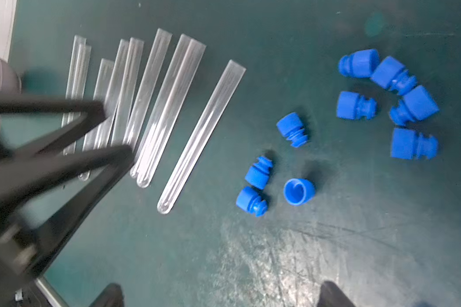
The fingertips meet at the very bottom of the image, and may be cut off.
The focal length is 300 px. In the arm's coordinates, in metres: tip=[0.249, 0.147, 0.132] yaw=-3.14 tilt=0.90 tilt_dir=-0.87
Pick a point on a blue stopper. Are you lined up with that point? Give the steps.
Blue stopper: at (356, 107)
Spot straight below the gripper: (339, 247)
Offset right in the picture ≈ 0.019 m
Offset up in the picture ≈ 0.081 m
Picture right, in the arm's axes = (cos(yaw), sin(yaw)) = (cos(-3.14), sin(-3.14)) = (-1.000, -0.002)
Picture up, in the arm's axes = (-sin(yaw), cos(yaw)) = (0.002, -1.000)
Move = offset right · picture right + offset up · picture up = 0.019 · (-1.000, -0.002) + 0.081 · (0.002, -1.000) = (-0.019, -0.081) m
Target = tip + move = (0.249, 0.147) + (-0.019, -0.081) = (0.230, 0.066) m
Length of the move = √((-0.019)² + (-0.081)²) = 0.083 m
Lined up (within 0.02 m)? 0.083 ≥ 0.02, so no
